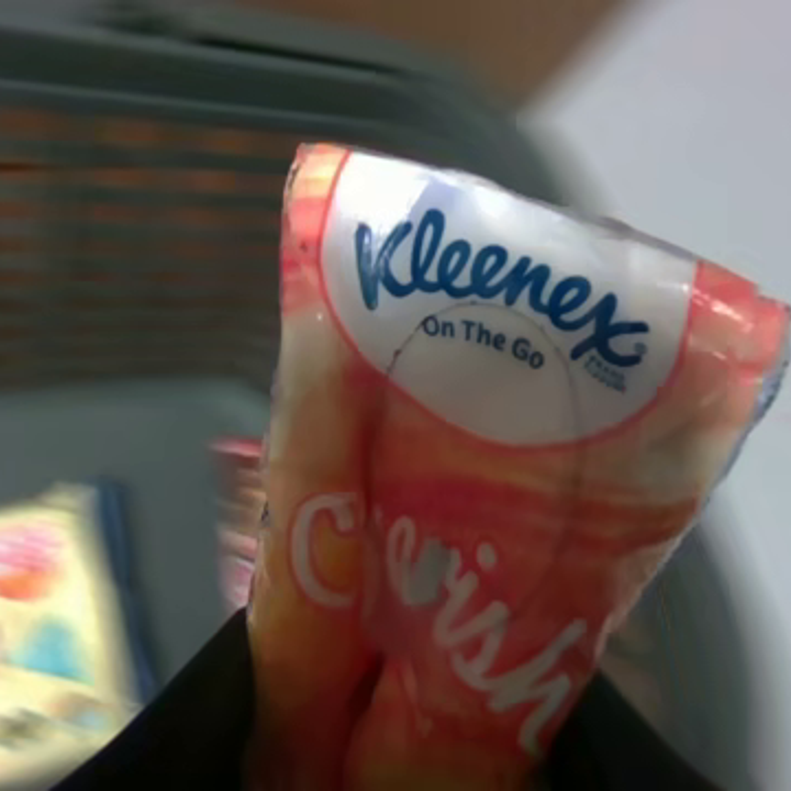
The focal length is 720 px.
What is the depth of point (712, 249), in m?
0.523
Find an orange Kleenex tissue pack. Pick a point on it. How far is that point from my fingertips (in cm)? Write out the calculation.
Where the fingertips would meet: pixel (375, 649), depth ≈ 9.5 cm
Orange Kleenex tissue pack: pixel (535, 363), depth ≈ 6.6 cm
Forward = object depth − fingertip depth = 6.6 − 9.5 = -2.9 cm
Right of the fingertips ≈ 1.5 cm
Down from the fingertips ≈ -3.7 cm
Distance = √(forward² + right² + down²) = √((-2.9)² + 1.5² + (-3.7)²) = 4.9 cm
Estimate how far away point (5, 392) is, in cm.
38.4
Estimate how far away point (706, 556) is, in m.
0.255
